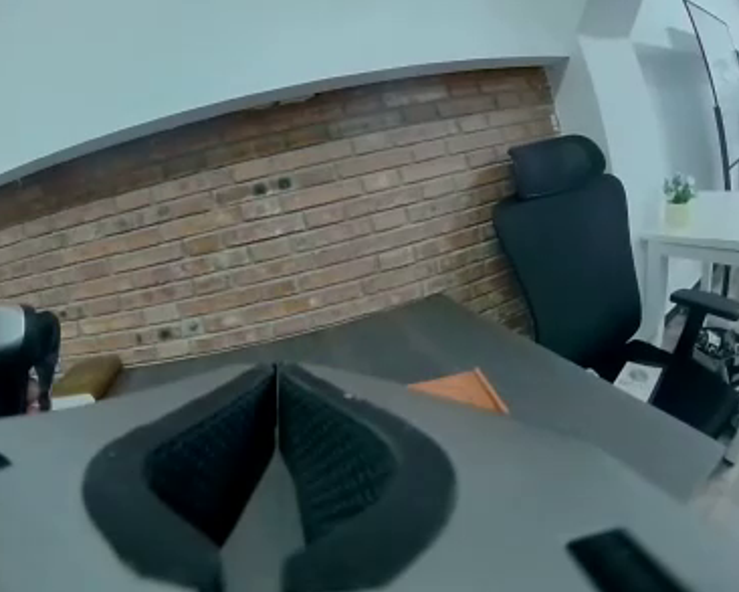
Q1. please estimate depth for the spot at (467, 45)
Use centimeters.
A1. roughly 68.3 cm

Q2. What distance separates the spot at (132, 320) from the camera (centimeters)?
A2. roughly 73.9 cm

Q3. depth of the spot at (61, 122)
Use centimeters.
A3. roughly 41.4 cm

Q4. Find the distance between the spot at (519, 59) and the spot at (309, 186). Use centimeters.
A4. roughly 77.5 cm

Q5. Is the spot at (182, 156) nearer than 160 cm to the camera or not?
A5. yes

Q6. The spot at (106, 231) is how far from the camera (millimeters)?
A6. roughly 640 mm

